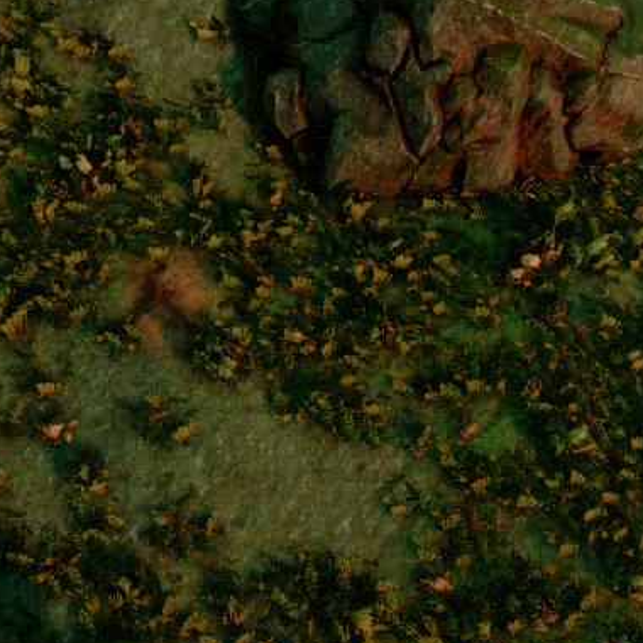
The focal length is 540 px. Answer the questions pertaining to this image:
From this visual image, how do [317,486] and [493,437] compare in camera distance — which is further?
[493,437]

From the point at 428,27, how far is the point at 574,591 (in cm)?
727

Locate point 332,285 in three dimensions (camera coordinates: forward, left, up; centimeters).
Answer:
(781, -10, 47)

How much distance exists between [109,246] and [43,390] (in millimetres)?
2107

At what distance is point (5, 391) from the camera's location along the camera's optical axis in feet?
19.9

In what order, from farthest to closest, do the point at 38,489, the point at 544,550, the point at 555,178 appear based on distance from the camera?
the point at 555,178 → the point at 544,550 → the point at 38,489

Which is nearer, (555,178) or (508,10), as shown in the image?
(508,10)

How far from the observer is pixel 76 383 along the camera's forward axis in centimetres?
633

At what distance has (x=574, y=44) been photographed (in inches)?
316

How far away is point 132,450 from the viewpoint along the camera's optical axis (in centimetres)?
624

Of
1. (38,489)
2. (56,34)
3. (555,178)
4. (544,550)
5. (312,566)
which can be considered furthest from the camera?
(555,178)

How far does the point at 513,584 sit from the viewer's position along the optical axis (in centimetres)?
694

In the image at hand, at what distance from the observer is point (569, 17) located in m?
7.94

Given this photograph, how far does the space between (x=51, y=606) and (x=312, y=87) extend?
753 cm

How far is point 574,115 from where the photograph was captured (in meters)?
8.66

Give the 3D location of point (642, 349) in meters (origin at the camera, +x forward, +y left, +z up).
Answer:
(8.62, -4.55, -0.47)

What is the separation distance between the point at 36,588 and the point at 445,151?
7.88 meters

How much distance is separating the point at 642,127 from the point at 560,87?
7.42 feet

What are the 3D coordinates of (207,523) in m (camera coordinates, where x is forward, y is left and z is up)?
(6.20, 1.39, -2.45)

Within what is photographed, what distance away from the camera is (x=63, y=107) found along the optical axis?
7405mm

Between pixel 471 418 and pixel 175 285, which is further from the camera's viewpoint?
pixel 471 418

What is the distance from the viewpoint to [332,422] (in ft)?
22.0

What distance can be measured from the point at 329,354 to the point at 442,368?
5.25ft
